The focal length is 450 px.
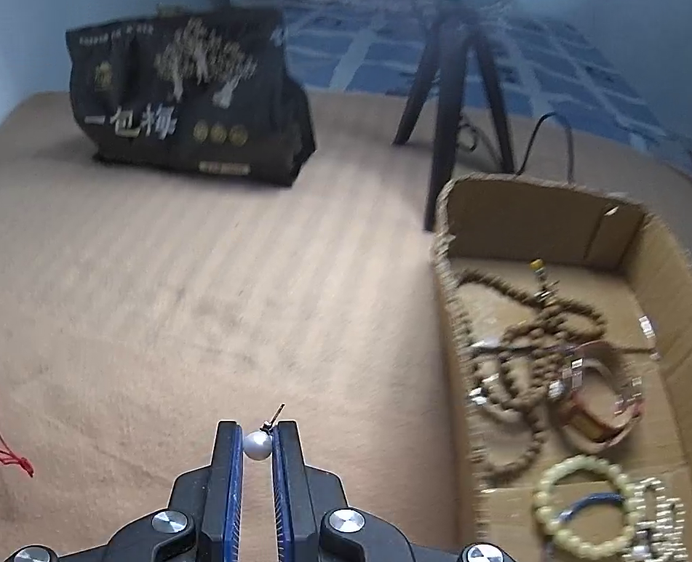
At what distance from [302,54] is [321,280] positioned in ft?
1.68

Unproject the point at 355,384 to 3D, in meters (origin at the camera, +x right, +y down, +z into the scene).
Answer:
(0.006, 0.054, 0.233)

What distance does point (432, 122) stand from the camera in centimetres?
45.9

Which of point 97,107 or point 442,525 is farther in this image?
point 97,107

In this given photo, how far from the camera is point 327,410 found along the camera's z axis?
0.22 meters

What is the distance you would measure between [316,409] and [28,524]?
0.543 ft

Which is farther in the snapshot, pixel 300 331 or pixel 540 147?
pixel 540 147

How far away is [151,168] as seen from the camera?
384 millimetres

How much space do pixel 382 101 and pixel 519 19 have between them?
871 millimetres

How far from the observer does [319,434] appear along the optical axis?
0.694 feet

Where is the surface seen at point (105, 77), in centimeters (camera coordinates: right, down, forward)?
(-21.1, -19.6, 34.0)

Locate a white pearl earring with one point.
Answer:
(255, 445)

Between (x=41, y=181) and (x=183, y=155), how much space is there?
0.562 feet

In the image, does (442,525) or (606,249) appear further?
(606,249)

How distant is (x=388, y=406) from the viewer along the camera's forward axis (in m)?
0.23

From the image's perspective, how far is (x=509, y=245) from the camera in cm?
29.2

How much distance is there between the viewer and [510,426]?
21.4 cm

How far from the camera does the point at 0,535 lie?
0.15 meters
